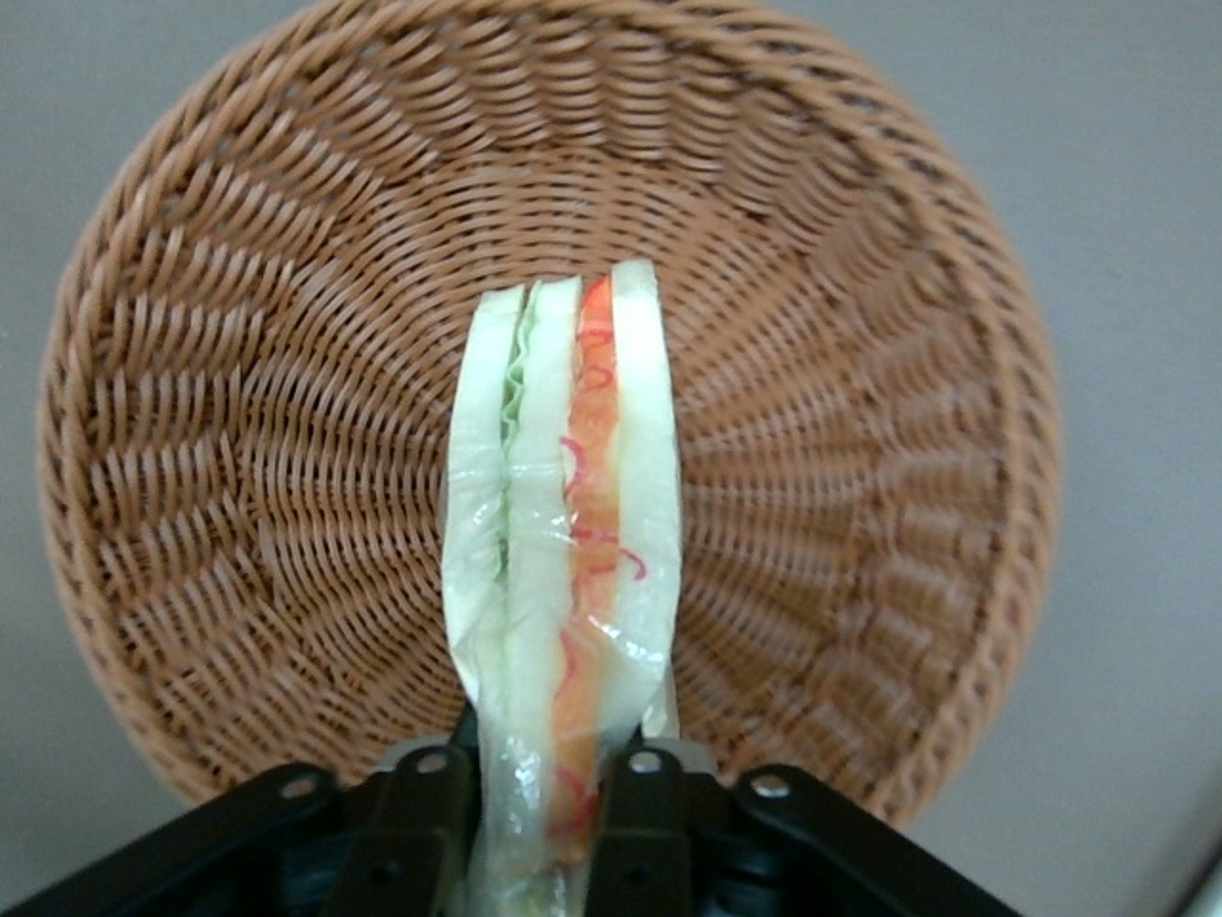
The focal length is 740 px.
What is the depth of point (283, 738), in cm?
25.0
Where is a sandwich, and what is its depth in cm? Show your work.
Position in the image: (566, 574)
Edges: (442, 588), (678, 588)
Span in the image = 678 - 442 = 236 px
Actual span ≈ 4.6 cm
Distance = focal length × actual span / span in the image = 740 × 4.6 / 236 = 14.4 cm
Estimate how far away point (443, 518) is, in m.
0.15
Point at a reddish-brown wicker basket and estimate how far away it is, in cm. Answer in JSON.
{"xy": [249, 478], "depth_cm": 25.6}
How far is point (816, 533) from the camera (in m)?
0.25
